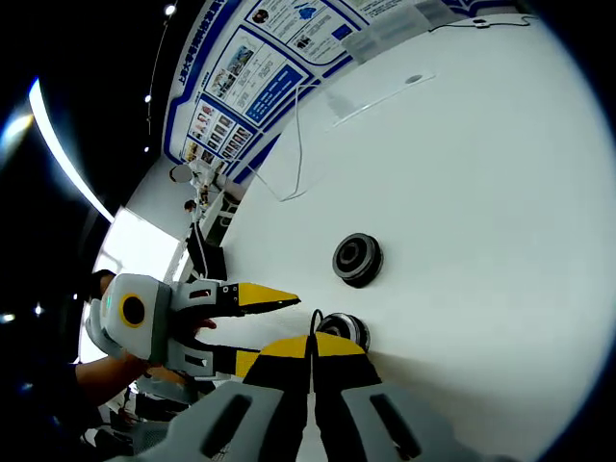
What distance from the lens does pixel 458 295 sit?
101mm

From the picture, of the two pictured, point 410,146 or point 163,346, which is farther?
point 410,146

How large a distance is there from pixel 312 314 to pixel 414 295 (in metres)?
0.103

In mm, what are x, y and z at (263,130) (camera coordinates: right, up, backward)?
(-683, 1516, -2527)

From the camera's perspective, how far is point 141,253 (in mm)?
3072

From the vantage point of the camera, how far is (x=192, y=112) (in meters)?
2.286

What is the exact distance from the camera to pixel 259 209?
0.513 m

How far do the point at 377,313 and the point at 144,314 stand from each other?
0.626 ft

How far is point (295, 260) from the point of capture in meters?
0.263

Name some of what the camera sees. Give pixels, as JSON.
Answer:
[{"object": "thin rubber ring", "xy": [317, 320]}]

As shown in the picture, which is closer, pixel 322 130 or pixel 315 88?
pixel 322 130

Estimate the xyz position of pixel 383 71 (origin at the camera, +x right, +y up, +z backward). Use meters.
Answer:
(0.204, 0.474, -0.408)

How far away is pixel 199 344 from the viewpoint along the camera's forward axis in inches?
5.27

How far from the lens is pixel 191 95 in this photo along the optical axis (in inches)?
78.88

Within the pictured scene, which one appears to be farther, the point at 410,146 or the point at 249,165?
the point at 249,165

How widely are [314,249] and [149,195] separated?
15.372ft

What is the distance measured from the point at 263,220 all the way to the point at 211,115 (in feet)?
9.620

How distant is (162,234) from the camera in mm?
3419
